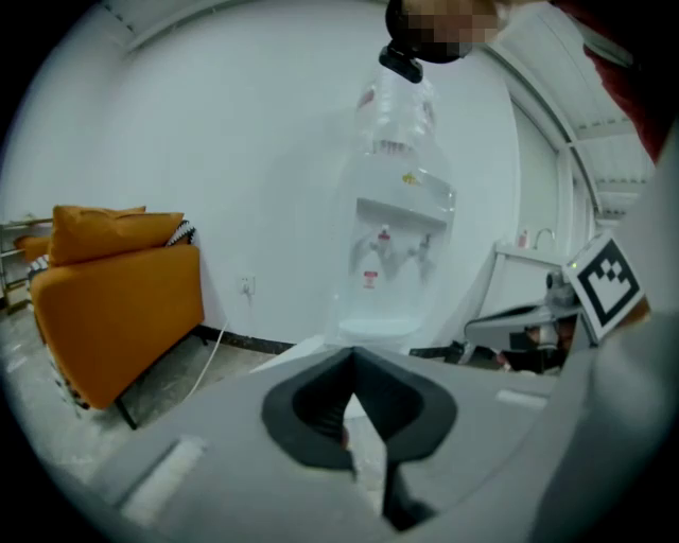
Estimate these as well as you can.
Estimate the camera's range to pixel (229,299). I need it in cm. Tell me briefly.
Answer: Estimated at 65 cm.
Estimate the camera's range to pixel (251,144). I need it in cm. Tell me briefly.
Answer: Estimated at 54 cm.
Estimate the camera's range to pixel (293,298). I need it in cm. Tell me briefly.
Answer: Estimated at 68 cm.
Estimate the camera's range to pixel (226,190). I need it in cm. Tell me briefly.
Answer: Estimated at 56 cm.
